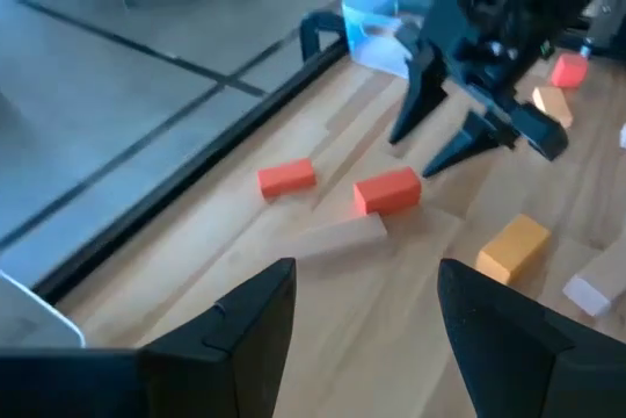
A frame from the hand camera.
Can you tell if your hand is to the left of the plain light wooden cube at 616,268? -> yes
Should the robot shift its gripper right or left to close the space between the gripper and the orange block at 386,193? -> right
Is the plain light wooden cube at 616,268 located up or down from the orange block at 386,193, as seen in the picture? -> down
would the gripper's fingertips end up beyond the plain light wooden cube at 616,268 after going 10 cm forward? -> no
